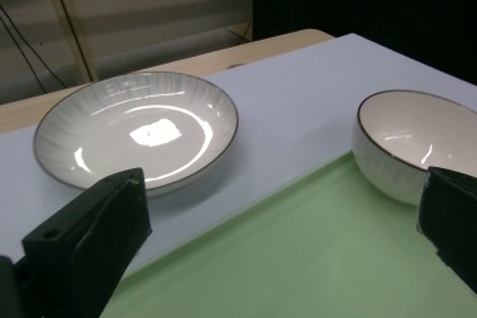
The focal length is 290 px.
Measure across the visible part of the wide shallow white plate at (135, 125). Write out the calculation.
Physical size ≈ 17.5 cm
Edge pixels: (35, 133), (235, 133)
Apparent size = 235 − 35 = 200 px
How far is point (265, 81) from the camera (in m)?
0.395
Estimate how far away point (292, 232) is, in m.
0.225
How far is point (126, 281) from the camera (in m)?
0.183
